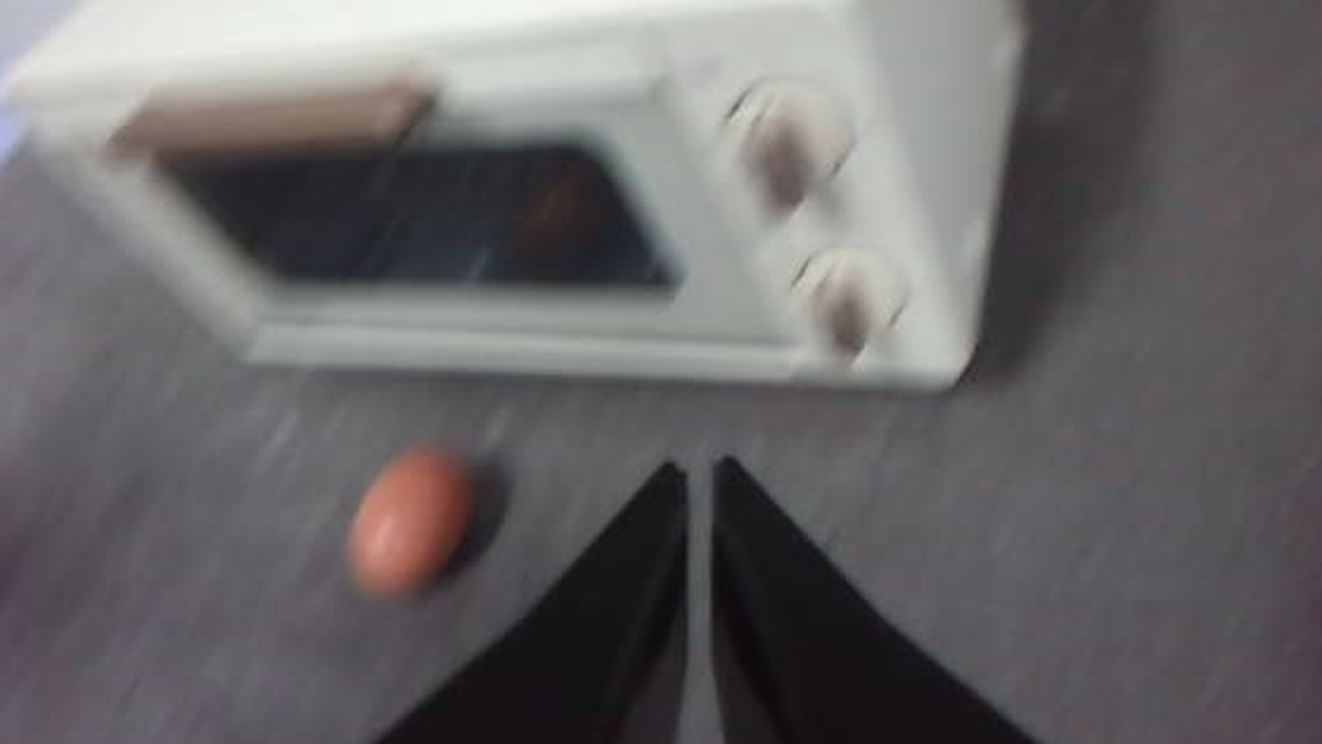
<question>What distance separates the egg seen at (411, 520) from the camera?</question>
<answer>It's 16.5 in away.</answer>
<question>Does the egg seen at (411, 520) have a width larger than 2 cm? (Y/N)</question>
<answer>Y</answer>
